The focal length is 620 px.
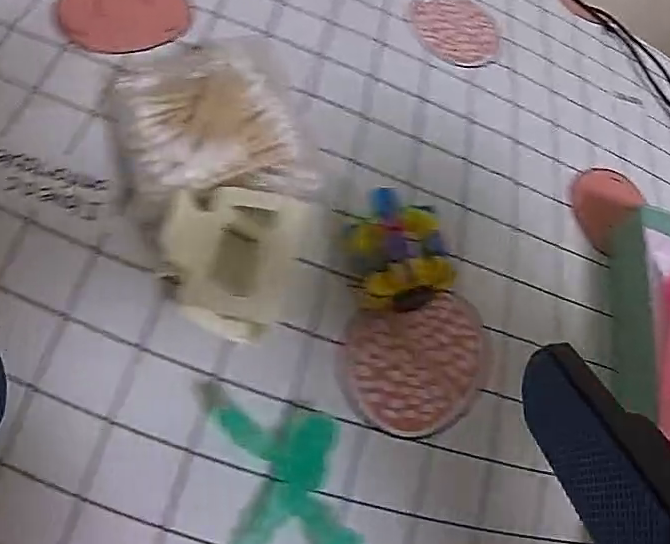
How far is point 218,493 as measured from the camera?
0.201 metres

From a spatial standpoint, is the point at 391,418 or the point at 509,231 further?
the point at 509,231

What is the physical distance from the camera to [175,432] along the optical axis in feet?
0.669

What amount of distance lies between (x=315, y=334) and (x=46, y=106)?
14.9 cm

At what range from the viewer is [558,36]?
1.298 ft

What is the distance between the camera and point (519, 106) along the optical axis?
0.343 metres

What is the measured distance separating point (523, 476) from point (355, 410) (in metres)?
0.082

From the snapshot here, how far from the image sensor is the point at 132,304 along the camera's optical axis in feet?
0.712

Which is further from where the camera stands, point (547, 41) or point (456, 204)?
point (547, 41)

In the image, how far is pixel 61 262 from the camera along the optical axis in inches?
8.37

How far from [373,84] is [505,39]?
0.124m

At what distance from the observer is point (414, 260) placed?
22.5cm

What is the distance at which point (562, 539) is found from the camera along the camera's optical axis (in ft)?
0.780

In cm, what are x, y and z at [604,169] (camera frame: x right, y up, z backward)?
(16.6, 5.7, -34.8)

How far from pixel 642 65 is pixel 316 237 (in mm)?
324

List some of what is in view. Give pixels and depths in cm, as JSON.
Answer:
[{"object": "teal-rimmed tray", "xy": [631, 286], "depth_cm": 28.8}, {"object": "green X-shaped clip", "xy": [289, 471], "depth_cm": 21.3}]

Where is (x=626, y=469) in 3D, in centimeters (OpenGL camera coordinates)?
(4.3, -3.0, -8.0)

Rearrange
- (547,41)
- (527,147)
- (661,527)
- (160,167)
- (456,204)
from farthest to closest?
1. (547,41)
2. (527,147)
3. (456,204)
4. (160,167)
5. (661,527)
